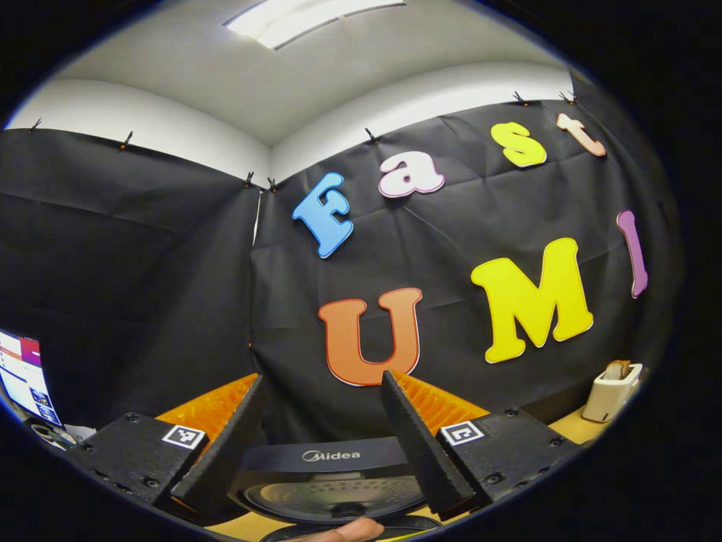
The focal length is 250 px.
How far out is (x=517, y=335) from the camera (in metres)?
0.444

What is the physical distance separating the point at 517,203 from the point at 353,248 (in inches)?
19.34

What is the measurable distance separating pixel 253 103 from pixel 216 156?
57.3 centimetres

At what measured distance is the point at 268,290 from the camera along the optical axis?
0.732 meters

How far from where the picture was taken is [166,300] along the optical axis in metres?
0.526

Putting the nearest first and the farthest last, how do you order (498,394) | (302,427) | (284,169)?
(498,394) < (302,427) < (284,169)

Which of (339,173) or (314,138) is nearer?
(339,173)

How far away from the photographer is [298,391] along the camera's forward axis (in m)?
0.582

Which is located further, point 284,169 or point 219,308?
point 284,169

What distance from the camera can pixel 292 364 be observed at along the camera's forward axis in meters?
0.610

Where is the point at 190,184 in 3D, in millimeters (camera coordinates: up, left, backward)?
(376, 614, -669)

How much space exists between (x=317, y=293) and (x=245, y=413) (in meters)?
0.594

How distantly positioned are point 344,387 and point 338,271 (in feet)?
1.183

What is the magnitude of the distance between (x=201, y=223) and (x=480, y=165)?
3.062 feet

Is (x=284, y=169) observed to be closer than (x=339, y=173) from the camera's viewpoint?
No

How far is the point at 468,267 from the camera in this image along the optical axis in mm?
535

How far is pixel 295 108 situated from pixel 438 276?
160.3 centimetres

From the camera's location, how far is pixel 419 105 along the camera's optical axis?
97.0 cm

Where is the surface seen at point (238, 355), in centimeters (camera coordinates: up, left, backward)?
(-30.9, 37.8, -64.5)

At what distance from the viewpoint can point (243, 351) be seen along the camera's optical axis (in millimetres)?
662

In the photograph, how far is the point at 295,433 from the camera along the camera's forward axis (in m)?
0.567

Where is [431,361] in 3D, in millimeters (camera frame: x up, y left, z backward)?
(-233, -169, -503)

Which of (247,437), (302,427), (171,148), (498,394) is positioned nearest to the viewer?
(247,437)
